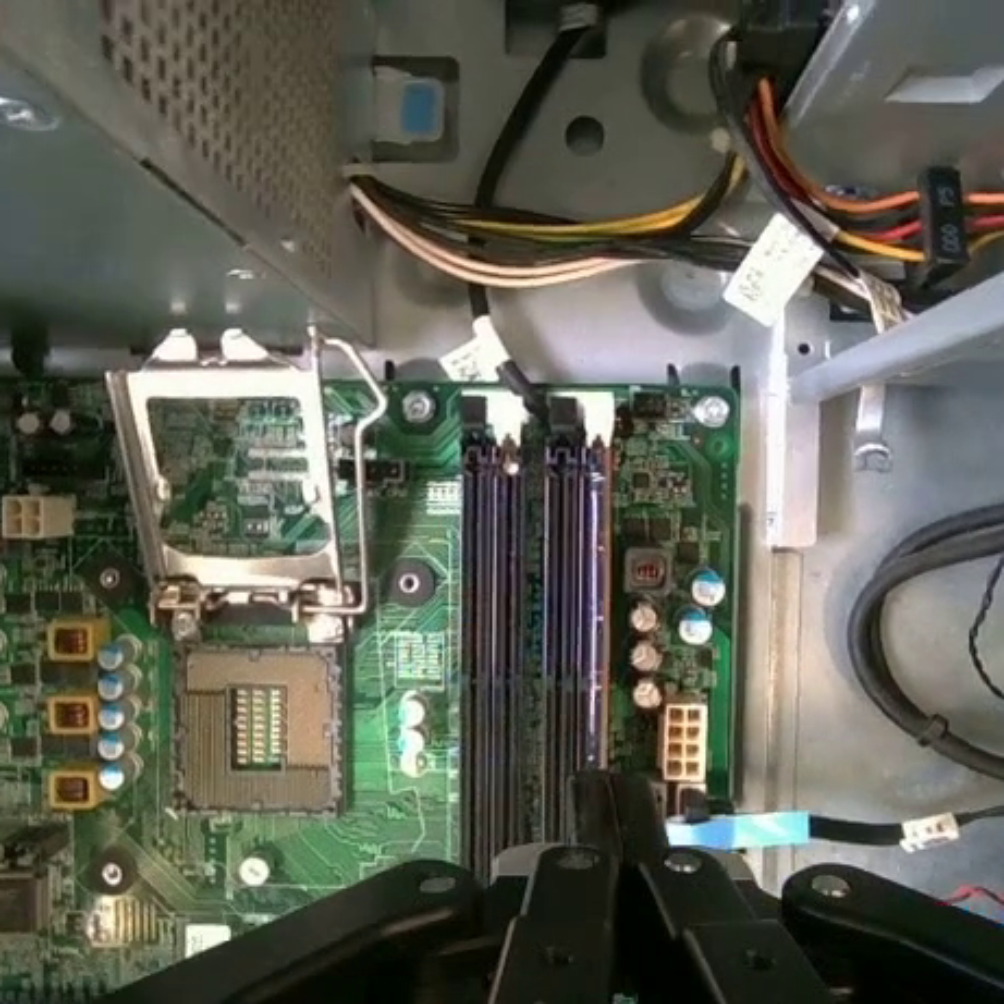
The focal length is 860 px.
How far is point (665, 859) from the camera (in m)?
0.120
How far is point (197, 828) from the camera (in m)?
0.216
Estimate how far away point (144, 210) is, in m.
0.111
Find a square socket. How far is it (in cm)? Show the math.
Position in the image: (258, 732)
Endpoints: (260, 650), (260, 811)
Apparent span = 811 - 650 = 161 px
Physical span ≈ 4.1 cm
Distance = focal length × physical span / apparent span = 860 × 4.1 / 161 = 21.9 cm
